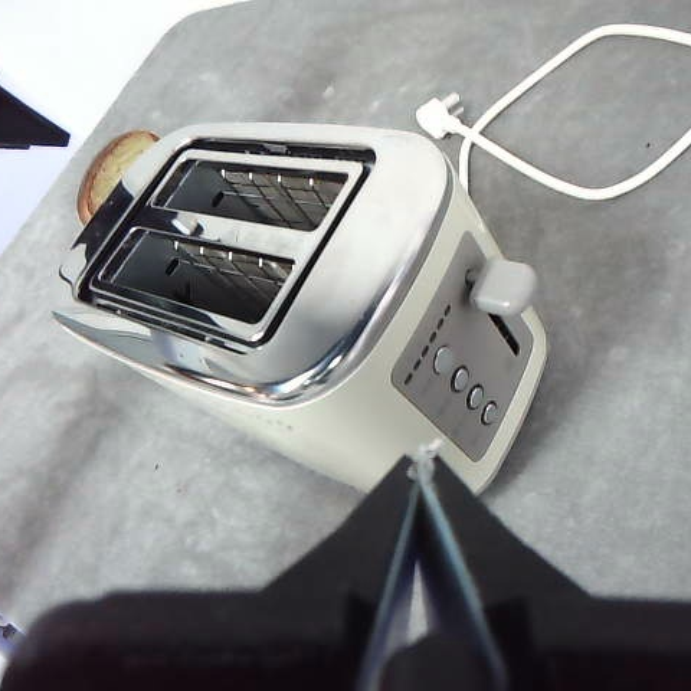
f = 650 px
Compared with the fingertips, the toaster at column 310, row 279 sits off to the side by 53 millimeters to the left.
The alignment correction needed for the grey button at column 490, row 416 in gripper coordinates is 35 millimeters to the right and 95 millimeters down.
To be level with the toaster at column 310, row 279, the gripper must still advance 165 millimeters.
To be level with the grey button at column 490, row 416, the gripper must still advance 204 millimeters.
